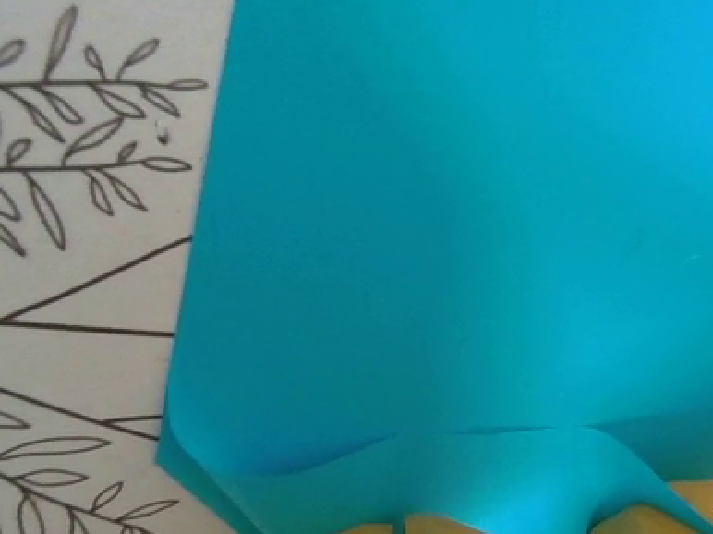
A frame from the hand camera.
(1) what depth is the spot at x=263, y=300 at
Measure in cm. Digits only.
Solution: 7.0
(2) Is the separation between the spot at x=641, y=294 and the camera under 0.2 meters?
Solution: Yes.
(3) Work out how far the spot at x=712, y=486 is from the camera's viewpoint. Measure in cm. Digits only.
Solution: 10.7
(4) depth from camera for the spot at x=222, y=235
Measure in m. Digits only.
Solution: 0.066
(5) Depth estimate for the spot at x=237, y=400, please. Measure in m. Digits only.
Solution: 0.074
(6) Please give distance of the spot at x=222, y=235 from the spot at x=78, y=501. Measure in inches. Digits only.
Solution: 1.2
